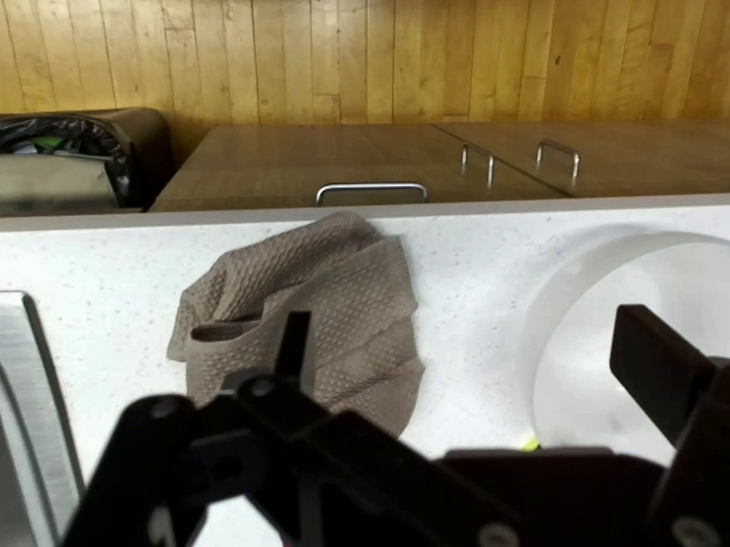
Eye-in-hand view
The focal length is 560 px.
Which has more distance from the camera: pixel [156, 417] or pixel [505, 222]?
pixel [505, 222]

Find the distance between pixel [614, 346] and the camera. Answer in m. Just the number.
0.164

how far away is pixel [163, 513] from the camera in this shot
Answer in m. Just the number.
0.085

Checking: how far is pixel [555, 346] from my camera right now in m? Just the number.
0.446

